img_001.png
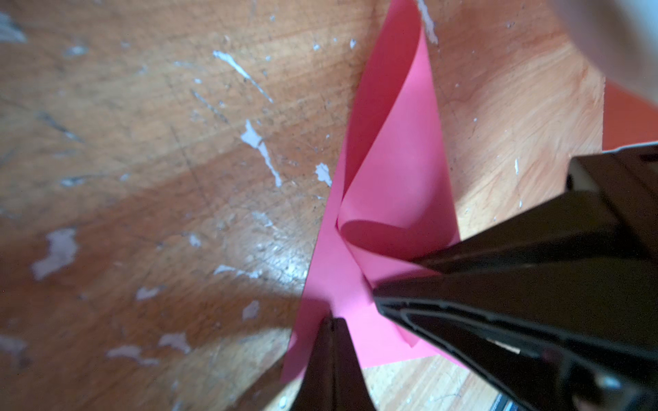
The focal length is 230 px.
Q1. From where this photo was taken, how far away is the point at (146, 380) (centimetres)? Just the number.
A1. 6.5

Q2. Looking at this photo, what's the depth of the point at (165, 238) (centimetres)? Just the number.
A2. 6.4

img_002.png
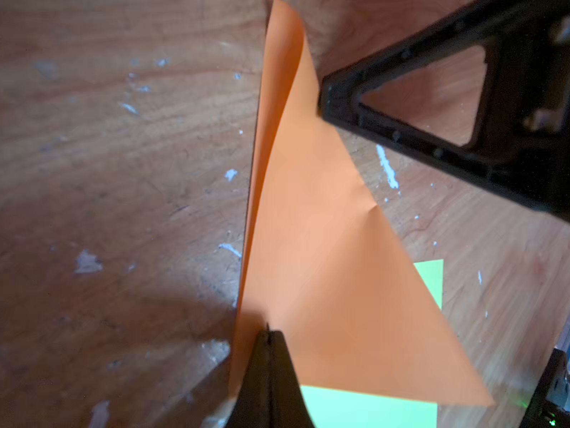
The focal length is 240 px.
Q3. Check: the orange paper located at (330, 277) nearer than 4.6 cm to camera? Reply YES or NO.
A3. NO

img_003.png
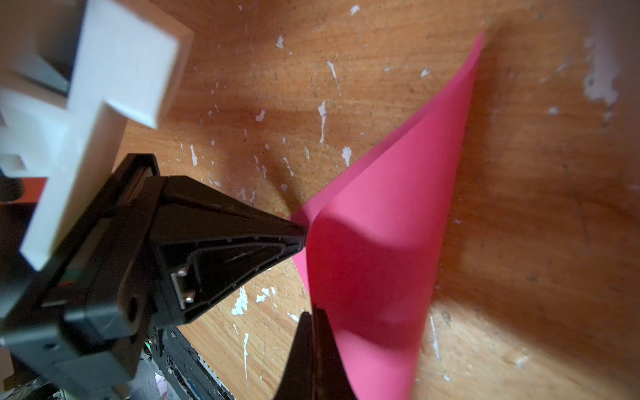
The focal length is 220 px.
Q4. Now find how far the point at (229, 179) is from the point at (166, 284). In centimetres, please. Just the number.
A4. 10.0

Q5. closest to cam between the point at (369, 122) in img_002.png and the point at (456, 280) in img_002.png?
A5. point at (369, 122) in img_002.png

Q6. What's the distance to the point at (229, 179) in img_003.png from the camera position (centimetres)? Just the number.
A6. 19.1

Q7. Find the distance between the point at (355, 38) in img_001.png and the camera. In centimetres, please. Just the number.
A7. 9.2

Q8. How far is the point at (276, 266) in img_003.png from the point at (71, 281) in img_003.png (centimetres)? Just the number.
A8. 11.3

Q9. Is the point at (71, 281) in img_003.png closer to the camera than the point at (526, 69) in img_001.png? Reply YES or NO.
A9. YES

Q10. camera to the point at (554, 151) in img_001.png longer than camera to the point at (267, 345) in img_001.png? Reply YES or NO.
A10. YES

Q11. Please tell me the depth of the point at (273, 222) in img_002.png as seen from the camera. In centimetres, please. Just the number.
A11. 9.7

